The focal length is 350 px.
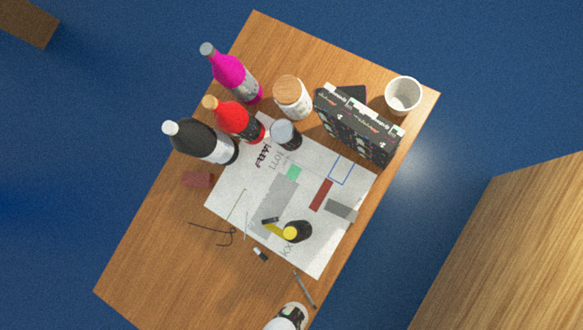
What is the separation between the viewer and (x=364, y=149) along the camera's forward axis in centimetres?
83.7

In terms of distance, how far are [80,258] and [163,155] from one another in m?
0.706

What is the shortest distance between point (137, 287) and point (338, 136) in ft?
2.457

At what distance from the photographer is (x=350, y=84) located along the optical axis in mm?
1009

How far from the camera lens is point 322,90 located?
0.731 meters

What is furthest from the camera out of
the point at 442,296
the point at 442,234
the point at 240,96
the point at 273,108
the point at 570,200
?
the point at 442,234

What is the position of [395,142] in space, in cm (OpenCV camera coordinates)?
(20.1, -4.3, 68.5)

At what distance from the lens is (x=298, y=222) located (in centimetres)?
87.0

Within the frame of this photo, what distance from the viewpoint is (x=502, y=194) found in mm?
1246

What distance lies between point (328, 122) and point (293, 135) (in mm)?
115

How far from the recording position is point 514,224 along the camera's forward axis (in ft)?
3.305

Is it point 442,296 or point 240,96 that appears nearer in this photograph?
point 240,96

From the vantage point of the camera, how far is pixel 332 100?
724mm

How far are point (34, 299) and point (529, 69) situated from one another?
2.680 m

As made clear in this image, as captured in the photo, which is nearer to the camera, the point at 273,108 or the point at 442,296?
the point at 273,108

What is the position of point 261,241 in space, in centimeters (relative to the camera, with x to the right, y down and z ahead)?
(-8.5, 21.7, 100.4)

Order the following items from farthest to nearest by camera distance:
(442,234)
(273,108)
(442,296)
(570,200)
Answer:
(442,234) > (442,296) > (273,108) > (570,200)

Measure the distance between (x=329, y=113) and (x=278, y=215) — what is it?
1.288 feet

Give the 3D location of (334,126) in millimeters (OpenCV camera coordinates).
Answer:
(100, -89, 825)

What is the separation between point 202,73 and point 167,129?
1186 mm

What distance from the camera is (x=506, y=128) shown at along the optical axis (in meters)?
1.507

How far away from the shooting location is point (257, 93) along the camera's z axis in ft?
3.355

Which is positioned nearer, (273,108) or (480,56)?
(273,108)
